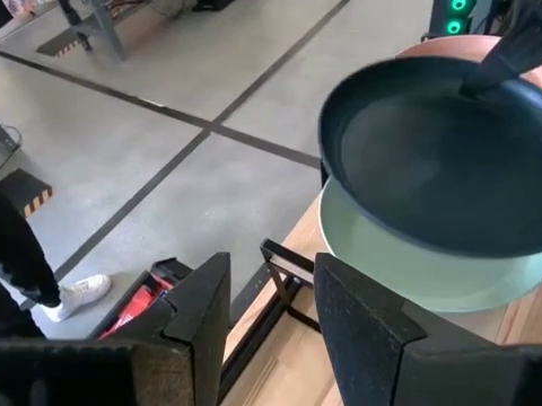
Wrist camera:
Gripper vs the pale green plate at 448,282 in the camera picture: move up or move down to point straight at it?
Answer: I'd say down.
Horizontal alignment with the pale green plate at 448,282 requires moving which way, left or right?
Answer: Right.
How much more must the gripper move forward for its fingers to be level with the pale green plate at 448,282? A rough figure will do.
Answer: Something like 0.18 m.
